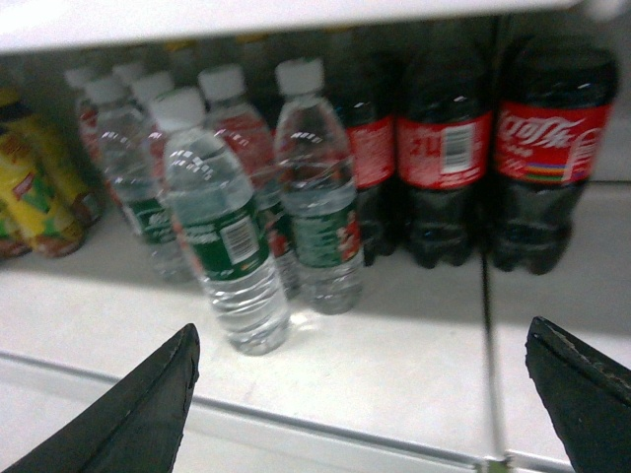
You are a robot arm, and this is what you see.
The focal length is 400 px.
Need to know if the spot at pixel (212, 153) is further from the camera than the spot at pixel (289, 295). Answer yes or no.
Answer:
No
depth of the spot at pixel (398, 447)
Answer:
286 mm
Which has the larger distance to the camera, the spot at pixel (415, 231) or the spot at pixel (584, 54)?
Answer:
The spot at pixel (415, 231)
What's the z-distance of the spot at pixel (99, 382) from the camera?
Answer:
366 mm
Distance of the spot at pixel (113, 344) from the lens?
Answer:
396 mm
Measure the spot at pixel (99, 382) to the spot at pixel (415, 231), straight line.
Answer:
335 mm
